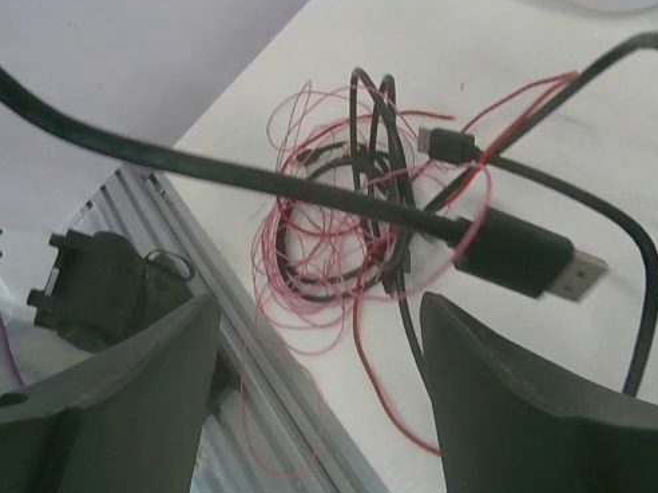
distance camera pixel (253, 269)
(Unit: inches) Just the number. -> 19.7
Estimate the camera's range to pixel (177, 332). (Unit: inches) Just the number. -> 4.4
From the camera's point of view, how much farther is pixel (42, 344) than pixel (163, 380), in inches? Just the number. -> 20.4
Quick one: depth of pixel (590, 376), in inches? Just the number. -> 12.5
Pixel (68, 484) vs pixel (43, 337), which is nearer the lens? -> pixel (68, 484)
